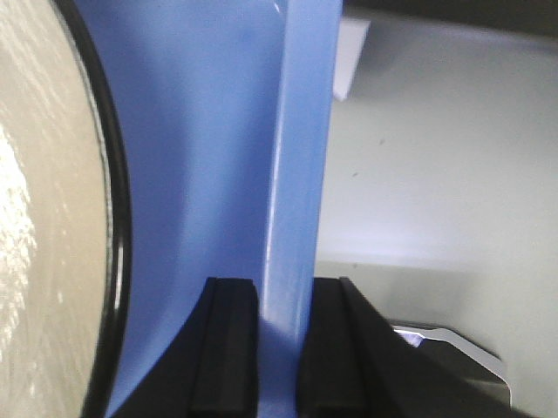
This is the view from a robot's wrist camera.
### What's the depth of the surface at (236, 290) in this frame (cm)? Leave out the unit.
10.3

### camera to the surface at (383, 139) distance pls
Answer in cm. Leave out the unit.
98.2

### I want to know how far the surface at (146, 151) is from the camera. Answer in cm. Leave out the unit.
17.7

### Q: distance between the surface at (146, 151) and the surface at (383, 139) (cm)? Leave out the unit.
86.2

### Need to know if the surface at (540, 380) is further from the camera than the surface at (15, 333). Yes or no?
Yes

